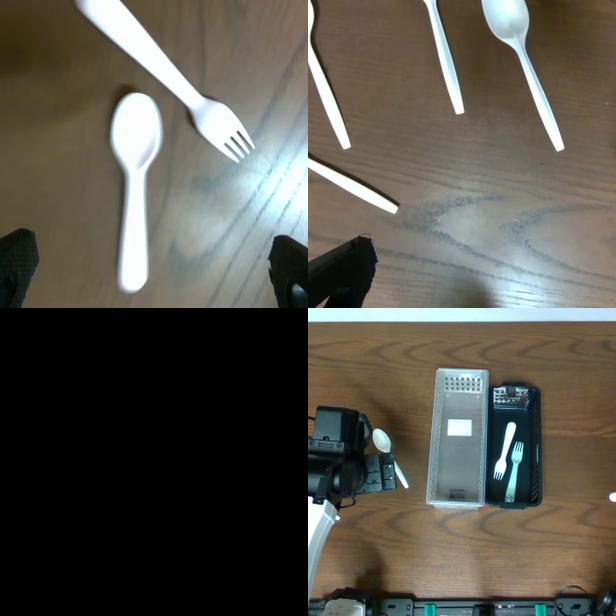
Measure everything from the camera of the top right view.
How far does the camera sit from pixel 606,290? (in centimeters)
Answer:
~26.6cm.
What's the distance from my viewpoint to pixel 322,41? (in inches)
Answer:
~10.9in.
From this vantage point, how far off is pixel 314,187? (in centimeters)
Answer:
~29.3cm.
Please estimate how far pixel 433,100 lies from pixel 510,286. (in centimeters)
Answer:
~20.1cm.
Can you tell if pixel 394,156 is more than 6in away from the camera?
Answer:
Yes.
